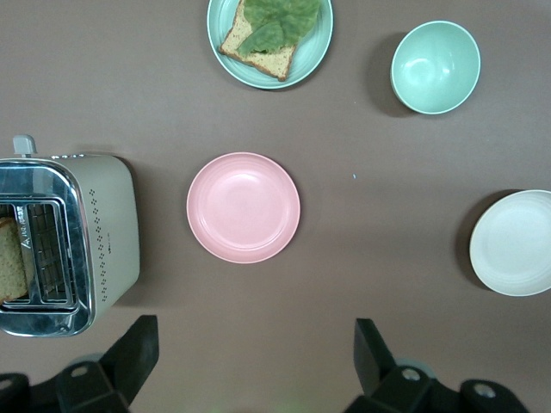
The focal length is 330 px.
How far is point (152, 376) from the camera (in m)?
0.677
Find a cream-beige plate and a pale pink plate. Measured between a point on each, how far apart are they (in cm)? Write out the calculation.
Cream-beige plate: at (514, 243), depth ≈ 59.5 cm
Pale pink plate: at (244, 208), depth ≈ 60.2 cm
Offset across the image ≈ 48.9 cm
Depth offset = 60.2 - 59.5 = 0.7 cm
Total distance = √(offset across the image² + depth offset²) = √(48.9² + 0.7²) = 48.9 cm
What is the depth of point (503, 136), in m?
0.574
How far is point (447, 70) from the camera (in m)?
0.536
